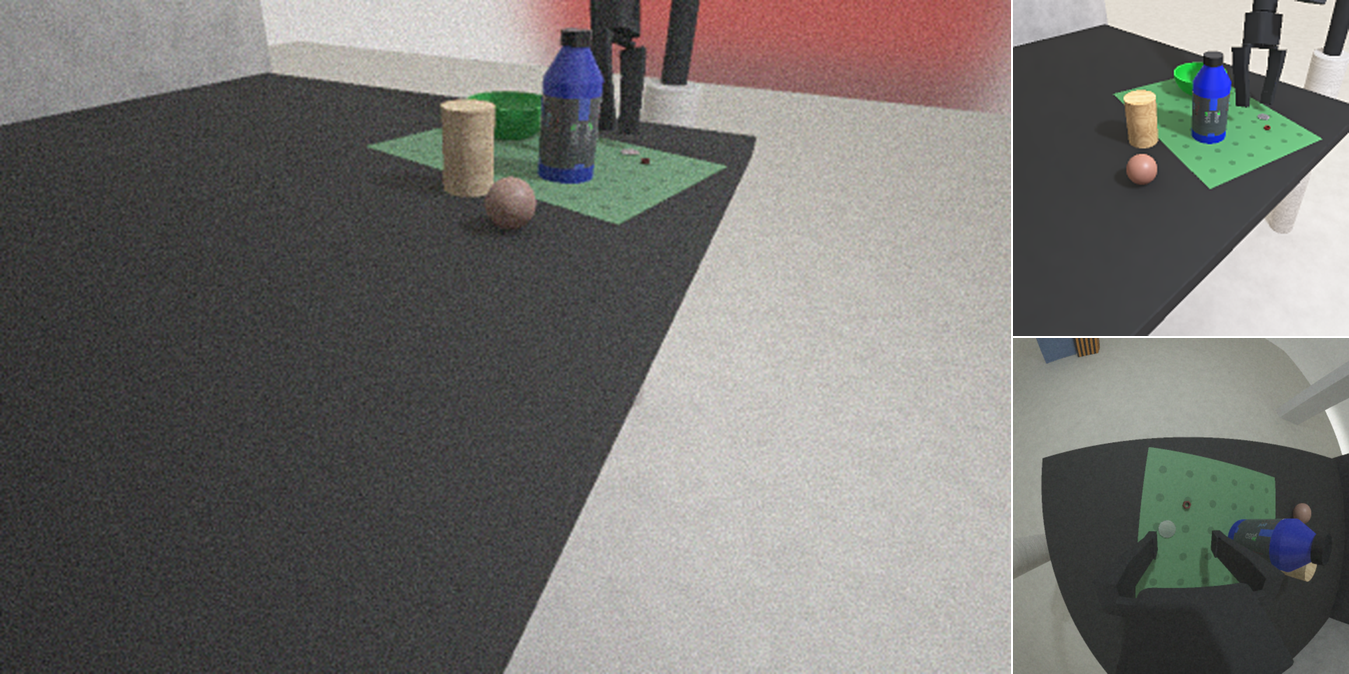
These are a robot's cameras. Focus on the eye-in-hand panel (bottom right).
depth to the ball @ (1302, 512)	9.1 inches
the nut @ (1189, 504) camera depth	7.8 inches
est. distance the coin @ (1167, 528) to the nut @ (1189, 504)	1.6 inches
